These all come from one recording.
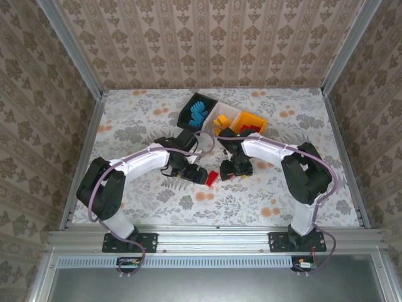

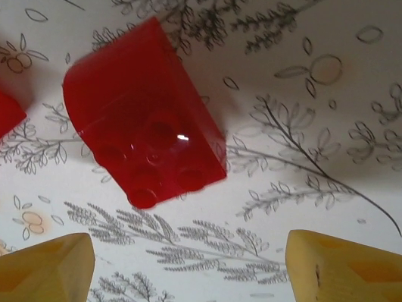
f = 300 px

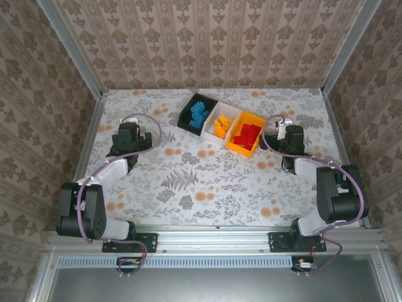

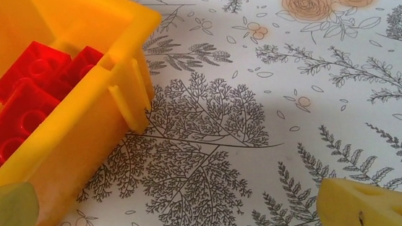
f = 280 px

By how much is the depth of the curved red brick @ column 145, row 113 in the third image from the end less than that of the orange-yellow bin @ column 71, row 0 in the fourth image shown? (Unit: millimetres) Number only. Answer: 78
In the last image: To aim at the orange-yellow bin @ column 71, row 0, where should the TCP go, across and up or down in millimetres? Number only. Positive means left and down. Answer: [57, -49]
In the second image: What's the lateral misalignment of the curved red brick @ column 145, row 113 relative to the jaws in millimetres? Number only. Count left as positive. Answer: 12
